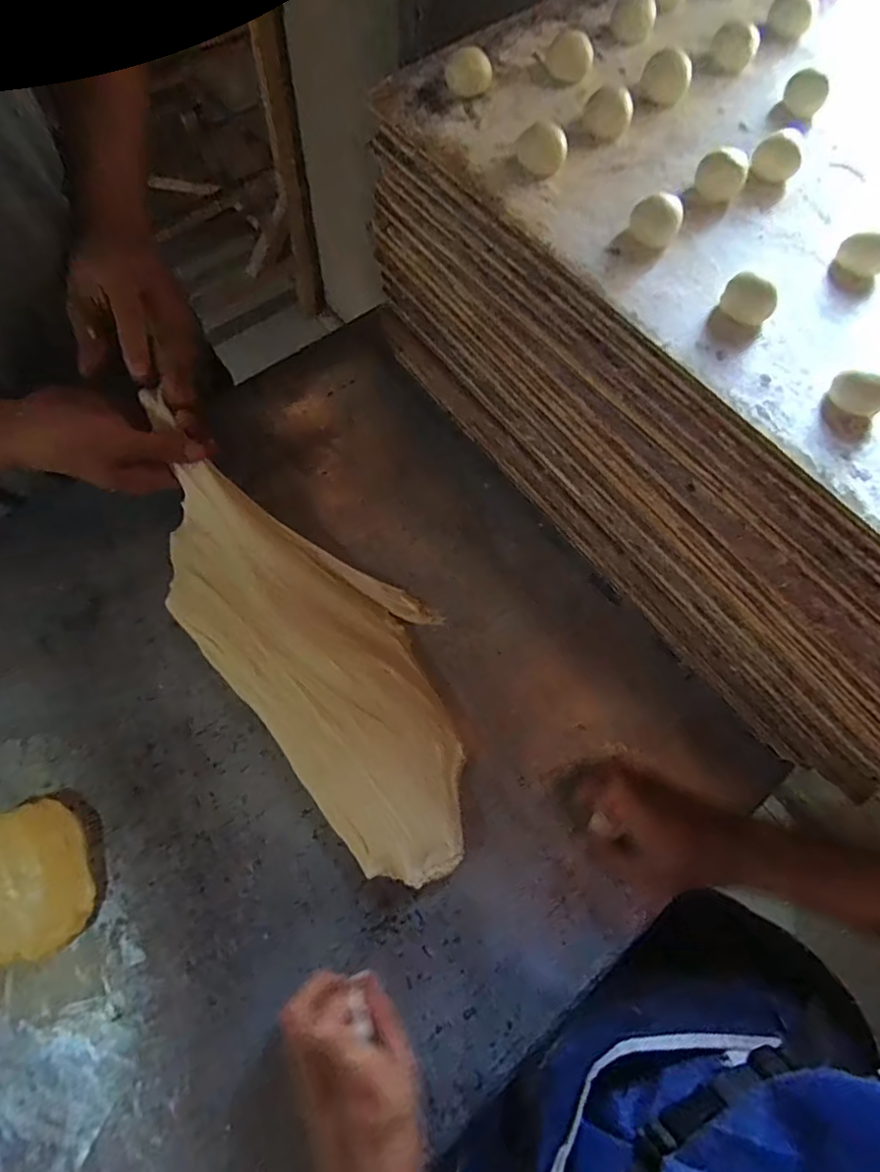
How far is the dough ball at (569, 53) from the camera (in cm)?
42.1
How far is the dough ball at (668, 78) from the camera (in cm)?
41.4
